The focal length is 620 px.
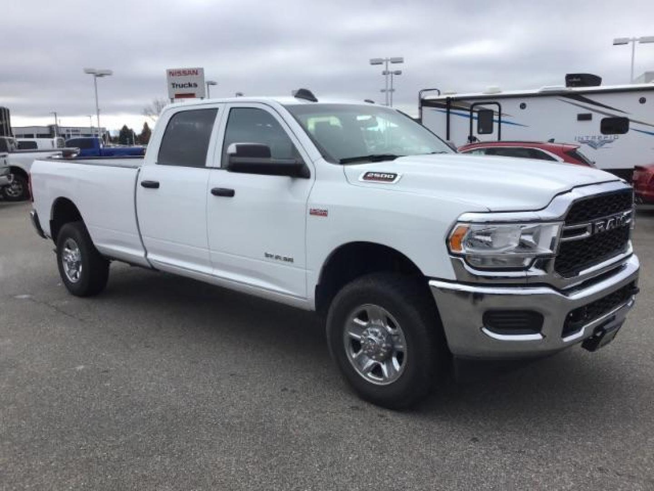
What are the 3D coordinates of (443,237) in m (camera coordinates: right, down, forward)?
(0.62, -0.04, 3.29)

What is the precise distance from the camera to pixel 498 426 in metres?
3.59

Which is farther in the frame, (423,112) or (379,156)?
(423,112)

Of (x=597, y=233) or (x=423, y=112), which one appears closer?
(x=597, y=233)

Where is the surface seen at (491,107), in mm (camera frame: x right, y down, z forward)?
(3918, -3290, 14836)

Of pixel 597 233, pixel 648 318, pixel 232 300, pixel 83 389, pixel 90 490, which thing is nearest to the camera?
pixel 90 490

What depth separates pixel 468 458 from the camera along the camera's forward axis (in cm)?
324

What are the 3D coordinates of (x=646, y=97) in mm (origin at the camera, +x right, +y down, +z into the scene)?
(7029, -3247, 13656)

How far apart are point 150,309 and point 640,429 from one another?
14.6 ft

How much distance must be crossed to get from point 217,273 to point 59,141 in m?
24.0

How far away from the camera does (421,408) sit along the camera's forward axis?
12.6 ft

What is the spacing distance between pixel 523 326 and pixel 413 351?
0.62m

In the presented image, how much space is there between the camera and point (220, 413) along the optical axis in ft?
12.4

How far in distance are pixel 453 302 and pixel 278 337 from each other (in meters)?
2.31

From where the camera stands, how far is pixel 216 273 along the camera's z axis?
190 inches

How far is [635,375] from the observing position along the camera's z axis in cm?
425

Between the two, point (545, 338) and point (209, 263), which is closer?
point (545, 338)

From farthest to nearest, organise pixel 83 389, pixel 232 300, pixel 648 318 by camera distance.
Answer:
pixel 232 300 → pixel 648 318 → pixel 83 389

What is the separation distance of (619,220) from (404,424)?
179 centimetres

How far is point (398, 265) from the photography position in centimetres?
400

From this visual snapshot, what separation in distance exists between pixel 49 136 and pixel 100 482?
272 feet

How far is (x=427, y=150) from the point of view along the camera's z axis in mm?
4785

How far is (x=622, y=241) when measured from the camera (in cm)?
396
